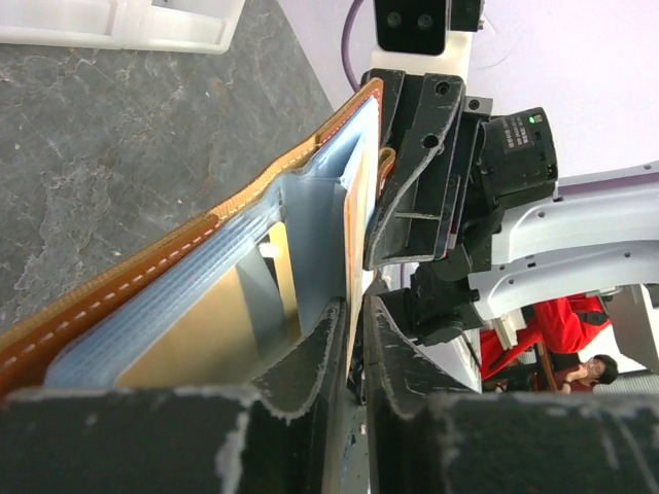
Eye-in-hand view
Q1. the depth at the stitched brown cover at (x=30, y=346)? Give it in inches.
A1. Approximately 3.0 inches.

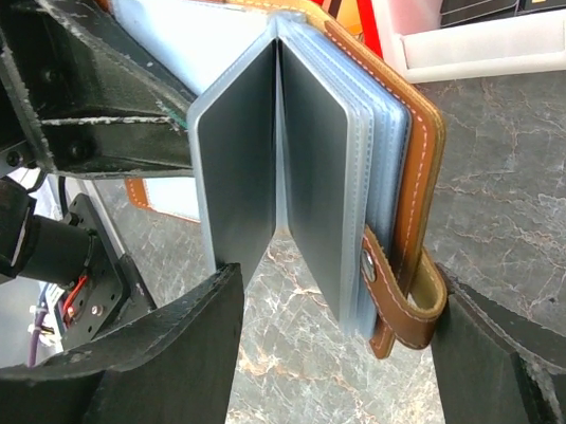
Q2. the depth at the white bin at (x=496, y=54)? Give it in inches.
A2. Approximately 9.3 inches.

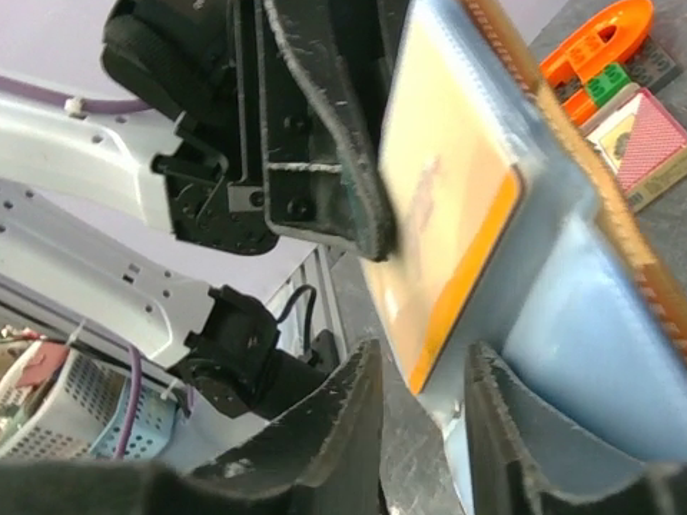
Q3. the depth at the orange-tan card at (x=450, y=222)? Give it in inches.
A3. Approximately 5.3 inches.

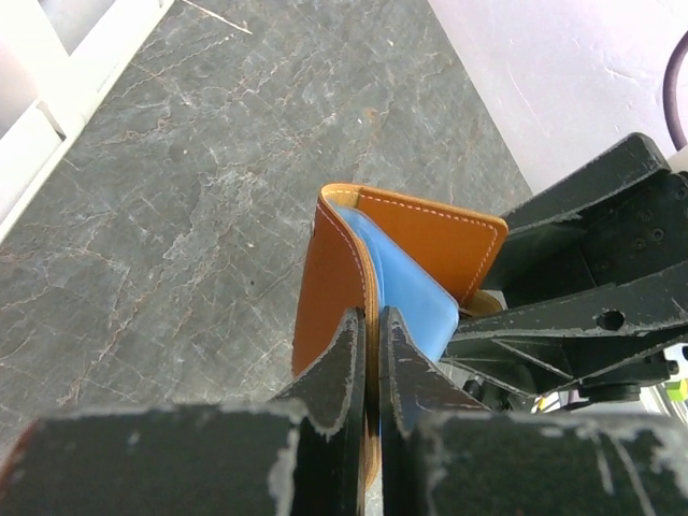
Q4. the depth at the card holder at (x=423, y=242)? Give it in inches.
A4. Approximately 7.1 inches.

